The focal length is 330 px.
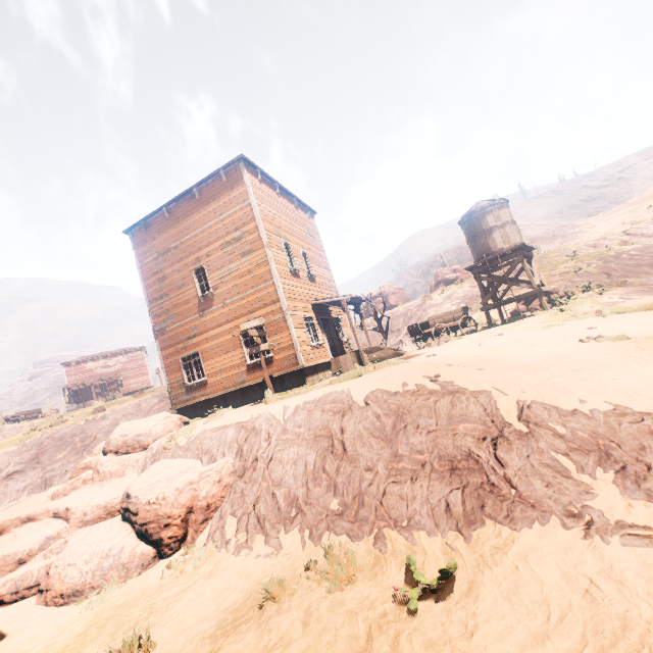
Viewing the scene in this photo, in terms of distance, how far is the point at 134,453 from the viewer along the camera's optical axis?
11.1 meters

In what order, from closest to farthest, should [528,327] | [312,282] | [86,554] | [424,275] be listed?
1. [86,554]
2. [528,327]
3. [312,282]
4. [424,275]

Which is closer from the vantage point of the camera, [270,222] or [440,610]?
[440,610]

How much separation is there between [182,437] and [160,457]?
2.74 feet

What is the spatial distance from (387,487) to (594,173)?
98.2 metres

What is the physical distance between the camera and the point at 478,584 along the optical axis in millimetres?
3820

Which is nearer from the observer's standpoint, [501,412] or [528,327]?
[501,412]

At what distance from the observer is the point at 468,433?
5.63 meters

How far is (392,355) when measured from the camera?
16141mm

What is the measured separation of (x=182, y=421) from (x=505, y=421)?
1197cm

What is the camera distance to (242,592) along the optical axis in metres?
5.16

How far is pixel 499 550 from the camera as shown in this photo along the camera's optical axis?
4148 millimetres

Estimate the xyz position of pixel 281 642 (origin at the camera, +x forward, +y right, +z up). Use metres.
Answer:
(3.91, -0.54, -3.78)

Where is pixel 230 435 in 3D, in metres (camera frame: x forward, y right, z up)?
(9.06, -2.68, -3.02)

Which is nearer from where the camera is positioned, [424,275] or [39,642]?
[39,642]

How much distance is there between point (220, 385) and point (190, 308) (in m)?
4.24

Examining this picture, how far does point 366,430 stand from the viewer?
6738 millimetres

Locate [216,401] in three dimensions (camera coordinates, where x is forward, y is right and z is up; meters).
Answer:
(16.16, -5.43, -3.71)

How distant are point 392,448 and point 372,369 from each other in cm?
569

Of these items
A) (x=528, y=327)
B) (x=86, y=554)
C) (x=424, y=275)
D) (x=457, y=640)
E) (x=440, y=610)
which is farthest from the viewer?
(x=424, y=275)

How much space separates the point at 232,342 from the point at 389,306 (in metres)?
37.0

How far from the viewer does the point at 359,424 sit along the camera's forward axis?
693 cm

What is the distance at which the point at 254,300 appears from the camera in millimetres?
15172
